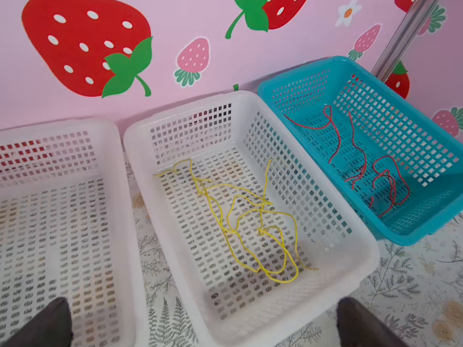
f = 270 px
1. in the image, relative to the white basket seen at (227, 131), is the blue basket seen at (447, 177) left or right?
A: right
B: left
A: right
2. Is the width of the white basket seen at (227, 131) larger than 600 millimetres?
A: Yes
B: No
B: No
